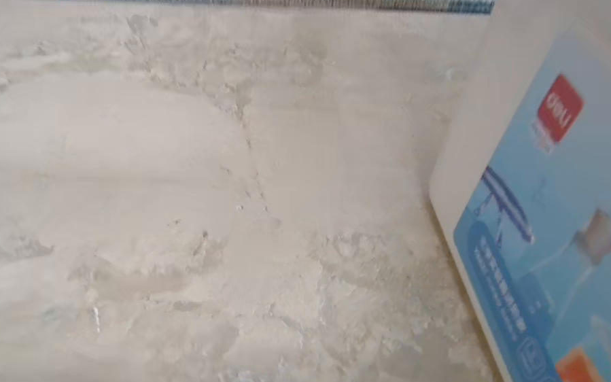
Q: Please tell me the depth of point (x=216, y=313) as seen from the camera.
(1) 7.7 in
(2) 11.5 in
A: (1) 7.7 in
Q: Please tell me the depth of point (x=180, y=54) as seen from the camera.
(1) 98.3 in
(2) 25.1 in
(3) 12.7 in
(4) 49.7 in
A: (3) 12.7 in
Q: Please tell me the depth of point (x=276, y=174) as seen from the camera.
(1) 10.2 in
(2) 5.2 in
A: (1) 10.2 in
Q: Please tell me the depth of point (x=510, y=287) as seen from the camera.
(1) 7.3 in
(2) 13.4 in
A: (1) 7.3 in
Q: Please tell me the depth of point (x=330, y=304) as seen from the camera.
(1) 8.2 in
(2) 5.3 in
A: (1) 8.2 in
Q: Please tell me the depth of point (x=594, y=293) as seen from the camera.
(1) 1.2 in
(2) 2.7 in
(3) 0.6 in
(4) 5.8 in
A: (4) 5.8 in
